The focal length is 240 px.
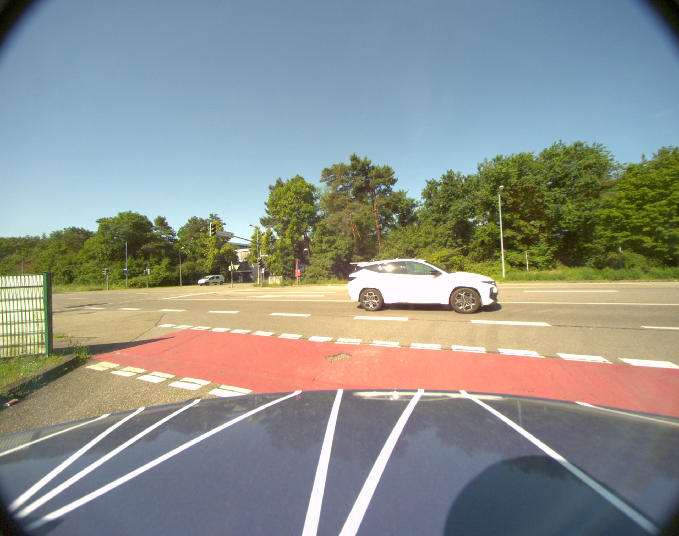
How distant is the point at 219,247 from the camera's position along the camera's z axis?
49078 millimetres

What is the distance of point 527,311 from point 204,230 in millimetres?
66202

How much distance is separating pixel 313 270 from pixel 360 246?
306 inches

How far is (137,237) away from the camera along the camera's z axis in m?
49.4

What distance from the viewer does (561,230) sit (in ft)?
99.9

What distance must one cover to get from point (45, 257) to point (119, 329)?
247 ft

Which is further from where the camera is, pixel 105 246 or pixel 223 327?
pixel 105 246

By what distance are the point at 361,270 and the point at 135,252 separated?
201 ft

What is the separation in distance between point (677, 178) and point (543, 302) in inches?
819

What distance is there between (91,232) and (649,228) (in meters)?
89.1

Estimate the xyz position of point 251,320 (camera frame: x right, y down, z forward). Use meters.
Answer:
(-2.89, 1.61, 7.66)

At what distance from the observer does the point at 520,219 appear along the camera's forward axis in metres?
26.8

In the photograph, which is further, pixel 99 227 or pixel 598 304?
pixel 99 227

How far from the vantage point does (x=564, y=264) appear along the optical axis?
99.3 ft

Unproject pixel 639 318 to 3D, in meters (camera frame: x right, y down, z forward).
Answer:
(6.66, 1.07, 5.31)

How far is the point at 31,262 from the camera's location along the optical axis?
57.1 metres

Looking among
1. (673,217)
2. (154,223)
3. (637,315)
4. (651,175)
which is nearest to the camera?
(637,315)

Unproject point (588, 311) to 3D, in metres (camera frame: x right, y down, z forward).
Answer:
(6.46, 1.07, 6.23)

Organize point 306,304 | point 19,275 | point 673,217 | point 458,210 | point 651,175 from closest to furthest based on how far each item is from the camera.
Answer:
point 306,304 → point 673,217 → point 651,175 → point 458,210 → point 19,275

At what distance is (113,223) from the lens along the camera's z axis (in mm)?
47809

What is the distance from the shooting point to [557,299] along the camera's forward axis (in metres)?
8.17

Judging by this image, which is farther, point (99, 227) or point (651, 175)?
point (99, 227)

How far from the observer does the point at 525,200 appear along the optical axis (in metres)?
25.6
